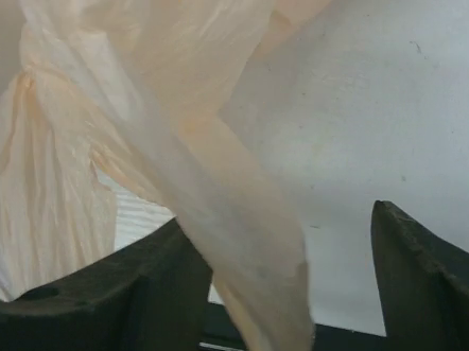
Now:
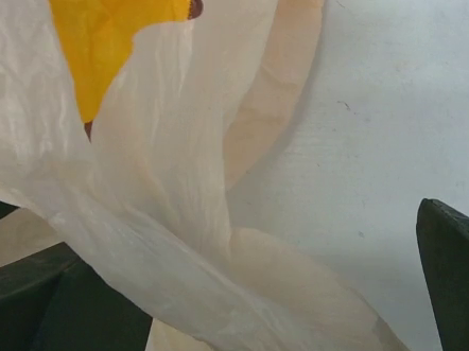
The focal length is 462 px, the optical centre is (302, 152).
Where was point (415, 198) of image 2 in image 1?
[464, 154]
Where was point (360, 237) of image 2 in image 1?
[402, 180]
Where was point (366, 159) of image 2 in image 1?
[425, 106]
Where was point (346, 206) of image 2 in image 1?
[395, 148]
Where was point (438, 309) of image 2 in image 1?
on the gripper
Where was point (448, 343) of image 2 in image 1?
on the gripper
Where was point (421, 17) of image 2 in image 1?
out of view
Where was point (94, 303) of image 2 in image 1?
on the gripper
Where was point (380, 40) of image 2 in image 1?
out of view
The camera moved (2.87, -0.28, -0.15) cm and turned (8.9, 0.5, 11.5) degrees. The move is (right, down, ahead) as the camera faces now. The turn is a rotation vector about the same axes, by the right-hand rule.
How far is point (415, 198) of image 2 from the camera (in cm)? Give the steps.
Same point in image 1: (464, 154)
Lens distortion: small
With the camera's turn undone = (464, 154) rotated by (-8.9, -0.5, -11.5) degrees = (465, 193)
Parallax in x = 465 - 415 = 50 px
Pixels from centre = 465 - 302 = 163 px
Depth = (focal length · move right - pixels from centre · move ahead) / parallax = (462 · 2.87 - 163 · (-0.15)) / 50 = (1325.94 - (-24.45)) / 50 = 1350.39 / 50 = 27.0 cm
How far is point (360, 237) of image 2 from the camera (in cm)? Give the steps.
Same point in image 1: (402, 180)
Lens distortion: small
With the camera's turn undone = (402, 180) rotated by (-8.9, -0.5, -11.5) degrees = (410, 232)
Parallax in x = 410 - 360 = 50 px
Pixels from centre = 410 - 302 = 108 px
Depth = (focal length · move right - pixels from centre · move ahead) / parallax = (462 · 2.87 - 108 · (-0.15)) / 50 = (1325.94 - (-16.2)) / 50 = 1342.14 / 50 = 26.8 cm
